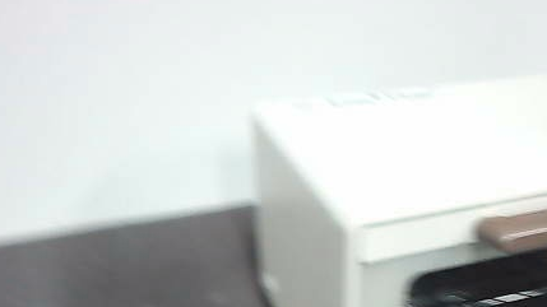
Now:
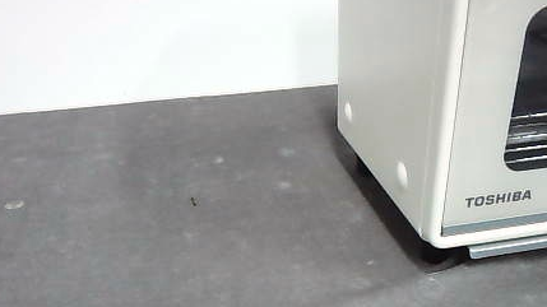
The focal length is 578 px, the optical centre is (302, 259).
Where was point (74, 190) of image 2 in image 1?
out of view
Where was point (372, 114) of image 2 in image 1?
[291, 301]
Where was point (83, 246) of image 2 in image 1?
out of view
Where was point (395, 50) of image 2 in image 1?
[305, 273]
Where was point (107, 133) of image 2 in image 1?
[45, 278]
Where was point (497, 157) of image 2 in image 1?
out of view
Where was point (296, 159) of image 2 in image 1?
out of view
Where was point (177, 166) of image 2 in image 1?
out of view
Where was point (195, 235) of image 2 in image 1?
out of view
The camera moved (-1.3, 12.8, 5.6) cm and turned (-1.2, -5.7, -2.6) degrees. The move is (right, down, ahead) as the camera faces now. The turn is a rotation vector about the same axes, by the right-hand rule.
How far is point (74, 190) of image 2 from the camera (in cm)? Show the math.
Match in image 1: out of view, so can't triangulate
Depth: about 48.9 cm
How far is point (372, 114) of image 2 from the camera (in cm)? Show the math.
Match in image 1: (291, 301)
Lens distortion: small
With the camera's turn undone = (291, 301) rotated by (1.2, 5.7, 2.6) degrees = (347, 290)
Parallax in y = 290 - 114 = 176 px
Pixels from centre = 290 - 259 = 31 px
Depth = (focal length * move down - pixels from centre * move ahead) / parallax = (578 * 12.8 - 31 * 5.6) / 176 = (7398.4 - 173.6) / 176 = 7224.8 / 176 = 41.1 cm
